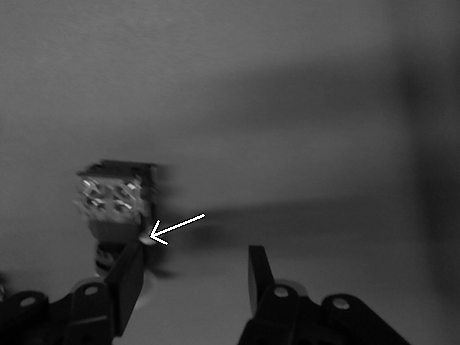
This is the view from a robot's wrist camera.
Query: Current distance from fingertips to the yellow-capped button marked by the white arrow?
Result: Close to 2.9 cm.
